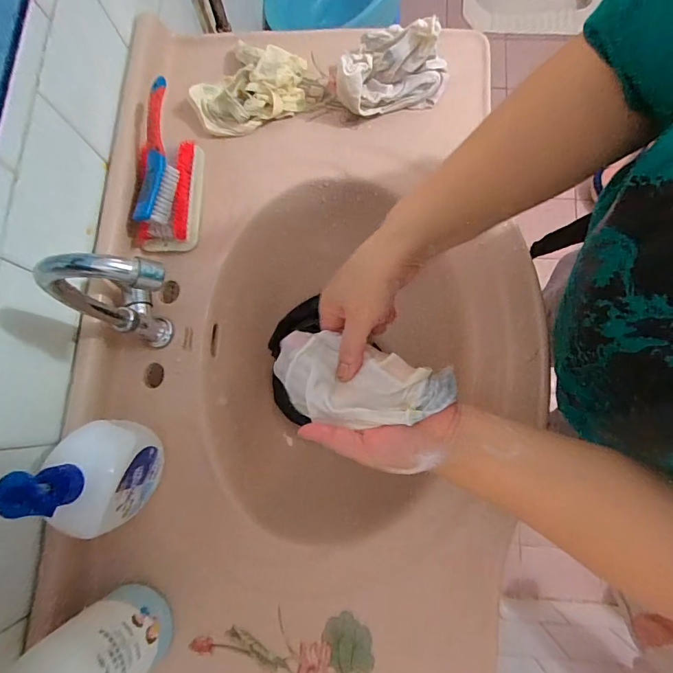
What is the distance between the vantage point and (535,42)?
1321mm

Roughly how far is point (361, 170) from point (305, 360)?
25.8cm

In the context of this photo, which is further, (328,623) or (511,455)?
(328,623)

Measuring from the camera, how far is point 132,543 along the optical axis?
421 mm

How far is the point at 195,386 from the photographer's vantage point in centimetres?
46.1

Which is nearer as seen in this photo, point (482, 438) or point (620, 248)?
point (620, 248)

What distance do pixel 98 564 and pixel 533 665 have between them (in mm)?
770

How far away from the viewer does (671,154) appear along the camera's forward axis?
226 millimetres

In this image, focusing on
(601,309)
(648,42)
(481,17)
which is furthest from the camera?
(481,17)

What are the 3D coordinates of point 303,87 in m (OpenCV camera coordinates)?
(-0.040, -0.301, 0.502)

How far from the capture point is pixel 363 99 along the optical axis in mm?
463

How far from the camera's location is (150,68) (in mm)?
503

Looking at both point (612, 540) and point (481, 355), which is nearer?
point (612, 540)

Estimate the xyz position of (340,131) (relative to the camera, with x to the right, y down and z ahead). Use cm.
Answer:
(0.5, -24.5, 49.5)

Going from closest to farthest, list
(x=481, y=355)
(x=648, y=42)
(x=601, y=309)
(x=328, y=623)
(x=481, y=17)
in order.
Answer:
1. (x=648, y=42)
2. (x=601, y=309)
3. (x=328, y=623)
4. (x=481, y=355)
5. (x=481, y=17)

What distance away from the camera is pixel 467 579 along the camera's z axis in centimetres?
40.0

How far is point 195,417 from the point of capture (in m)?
0.455

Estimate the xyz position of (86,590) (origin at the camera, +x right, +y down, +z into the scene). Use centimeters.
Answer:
(-23.7, 24.1, 39.5)

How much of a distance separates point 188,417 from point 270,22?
108.1 centimetres

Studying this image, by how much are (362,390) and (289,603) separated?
0.238m

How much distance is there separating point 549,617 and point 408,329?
0.860 meters

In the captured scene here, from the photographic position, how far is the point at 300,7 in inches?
41.11

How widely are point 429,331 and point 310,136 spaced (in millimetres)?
272
